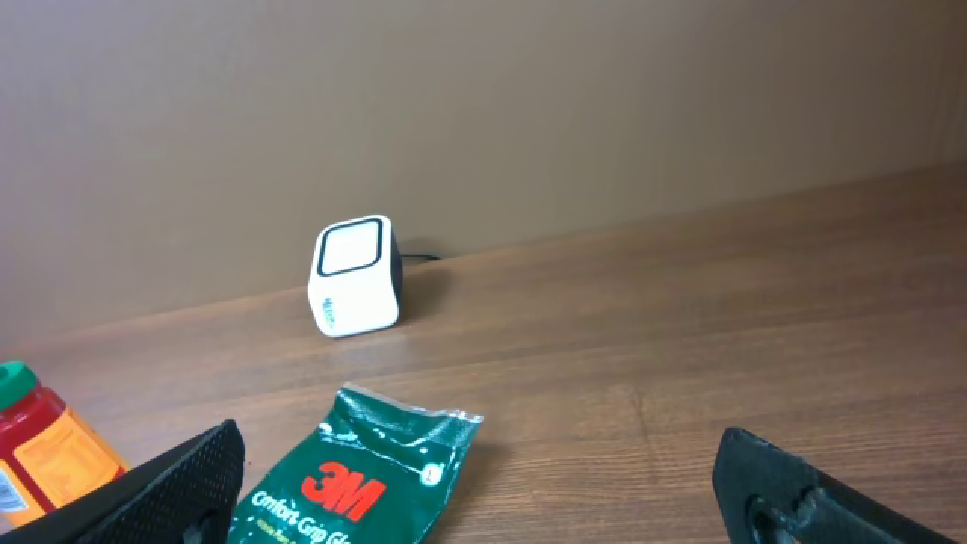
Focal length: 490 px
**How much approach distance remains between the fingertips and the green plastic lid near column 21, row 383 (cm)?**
Roughly 11.9 cm ahead of the tips.

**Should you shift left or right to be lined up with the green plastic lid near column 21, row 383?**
I'm going with left.

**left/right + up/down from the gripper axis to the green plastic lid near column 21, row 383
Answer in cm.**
Shift 22.3 cm left and 7.7 cm down.

